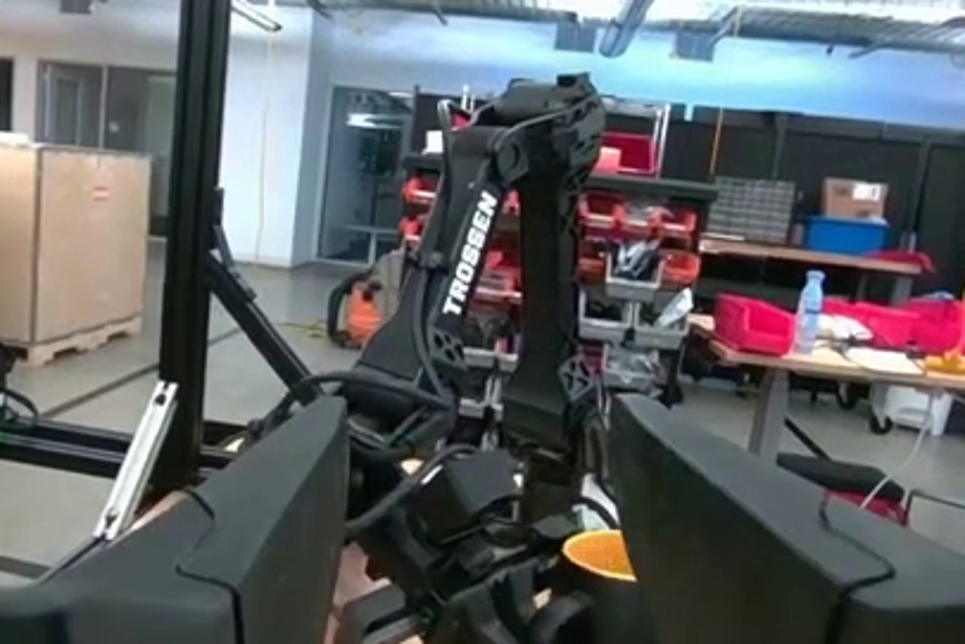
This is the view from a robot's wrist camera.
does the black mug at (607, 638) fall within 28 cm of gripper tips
No.
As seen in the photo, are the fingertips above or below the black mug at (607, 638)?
Above.
